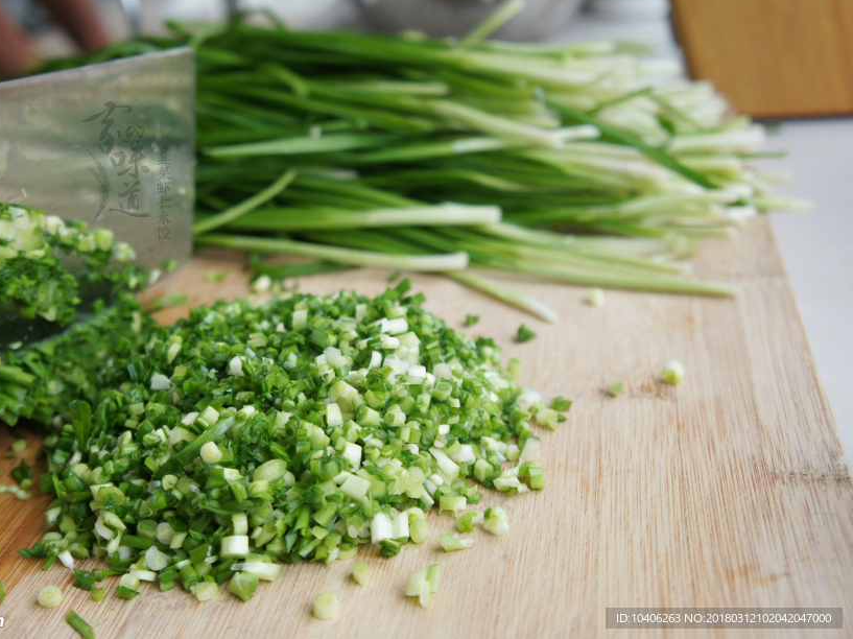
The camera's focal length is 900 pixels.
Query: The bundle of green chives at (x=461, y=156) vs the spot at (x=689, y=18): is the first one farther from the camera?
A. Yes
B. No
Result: B
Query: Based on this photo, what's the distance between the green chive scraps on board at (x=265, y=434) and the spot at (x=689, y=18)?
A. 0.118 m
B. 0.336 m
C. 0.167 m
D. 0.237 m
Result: B
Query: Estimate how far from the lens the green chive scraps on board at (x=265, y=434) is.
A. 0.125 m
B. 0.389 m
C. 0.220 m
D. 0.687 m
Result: C
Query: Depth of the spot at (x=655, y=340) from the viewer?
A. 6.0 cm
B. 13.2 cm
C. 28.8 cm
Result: C
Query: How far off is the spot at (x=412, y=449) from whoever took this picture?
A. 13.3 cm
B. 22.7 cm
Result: B
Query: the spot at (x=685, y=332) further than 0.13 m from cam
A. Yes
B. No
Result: A
